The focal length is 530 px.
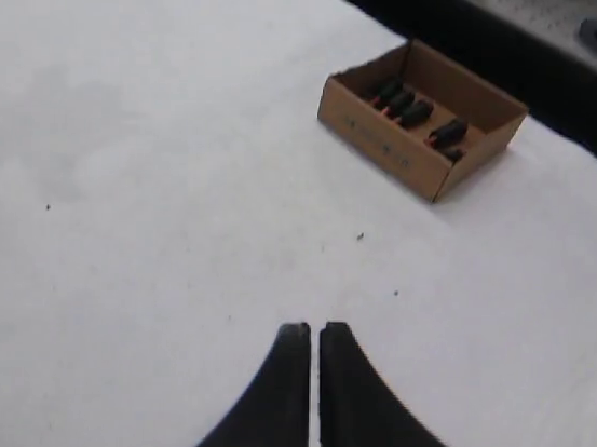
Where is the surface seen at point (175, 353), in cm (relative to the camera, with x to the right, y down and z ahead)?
(-7.9, 8.3, 34.6)

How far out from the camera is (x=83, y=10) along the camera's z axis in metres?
0.576

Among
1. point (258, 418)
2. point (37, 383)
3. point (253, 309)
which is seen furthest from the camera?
point (253, 309)

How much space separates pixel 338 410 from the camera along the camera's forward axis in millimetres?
85

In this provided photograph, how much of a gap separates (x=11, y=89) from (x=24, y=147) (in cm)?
8.0

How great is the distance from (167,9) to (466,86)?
1.152 ft

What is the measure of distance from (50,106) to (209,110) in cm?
13.9

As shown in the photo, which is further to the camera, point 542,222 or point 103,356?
point 542,222

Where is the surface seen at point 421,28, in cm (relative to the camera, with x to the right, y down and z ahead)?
(16.9, -26.8, 70.9)

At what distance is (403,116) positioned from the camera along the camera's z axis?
1.724 ft

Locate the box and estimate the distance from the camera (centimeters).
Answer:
(379, 140), 47.7 centimeters

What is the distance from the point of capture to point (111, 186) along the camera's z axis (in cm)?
42.7

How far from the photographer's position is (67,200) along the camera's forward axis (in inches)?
16.17

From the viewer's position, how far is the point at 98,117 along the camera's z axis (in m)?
0.475

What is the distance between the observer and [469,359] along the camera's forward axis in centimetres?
37.5

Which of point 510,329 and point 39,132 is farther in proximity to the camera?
point 39,132

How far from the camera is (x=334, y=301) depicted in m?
0.389
